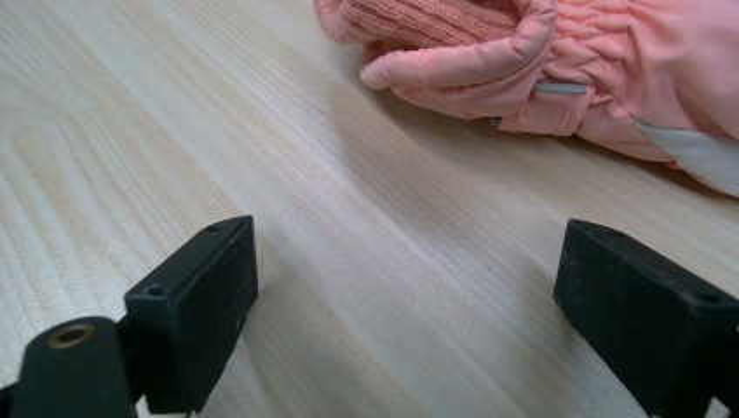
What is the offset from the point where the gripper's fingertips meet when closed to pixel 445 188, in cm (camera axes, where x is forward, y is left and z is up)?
(0.6, -1.5, 1.3)

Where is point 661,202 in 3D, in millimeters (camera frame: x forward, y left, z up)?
(116, -91, 2)

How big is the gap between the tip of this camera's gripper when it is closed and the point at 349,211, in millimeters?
16

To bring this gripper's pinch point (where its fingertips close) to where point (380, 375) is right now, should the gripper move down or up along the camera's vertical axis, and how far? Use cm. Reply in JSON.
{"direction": "down", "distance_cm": 3.4}

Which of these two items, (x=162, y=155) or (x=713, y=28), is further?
(x=162, y=155)

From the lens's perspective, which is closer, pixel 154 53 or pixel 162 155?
pixel 162 155

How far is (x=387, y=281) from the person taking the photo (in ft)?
0.341

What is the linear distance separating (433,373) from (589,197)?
73 millimetres

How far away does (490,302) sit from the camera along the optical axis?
10.1 centimetres

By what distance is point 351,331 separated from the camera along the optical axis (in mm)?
98

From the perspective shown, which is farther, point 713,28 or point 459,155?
point 459,155

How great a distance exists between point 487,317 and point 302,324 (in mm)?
48

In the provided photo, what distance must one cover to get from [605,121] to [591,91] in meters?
0.011

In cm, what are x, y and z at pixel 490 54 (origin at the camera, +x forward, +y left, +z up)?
(8.2, -2.6, 3.3)

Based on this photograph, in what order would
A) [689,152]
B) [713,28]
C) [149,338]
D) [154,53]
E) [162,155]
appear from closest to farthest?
1. [149,338]
2. [713,28]
3. [689,152]
4. [162,155]
5. [154,53]

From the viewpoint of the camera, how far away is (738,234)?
0.111 m

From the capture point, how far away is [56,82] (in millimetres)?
141

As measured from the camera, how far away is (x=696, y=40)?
83 mm

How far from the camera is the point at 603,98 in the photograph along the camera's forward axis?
9.8cm

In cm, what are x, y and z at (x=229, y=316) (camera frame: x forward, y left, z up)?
(7.4, 2.7, -2.1)

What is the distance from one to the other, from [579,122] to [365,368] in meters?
0.087

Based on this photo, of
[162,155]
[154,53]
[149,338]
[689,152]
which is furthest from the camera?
[154,53]

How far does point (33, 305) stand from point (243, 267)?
68 mm

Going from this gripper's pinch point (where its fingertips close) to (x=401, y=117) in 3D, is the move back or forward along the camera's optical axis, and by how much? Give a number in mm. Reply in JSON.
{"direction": "forward", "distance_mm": 20}

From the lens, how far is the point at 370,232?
11.1 cm

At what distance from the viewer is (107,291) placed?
10.2cm

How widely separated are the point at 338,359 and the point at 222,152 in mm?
76
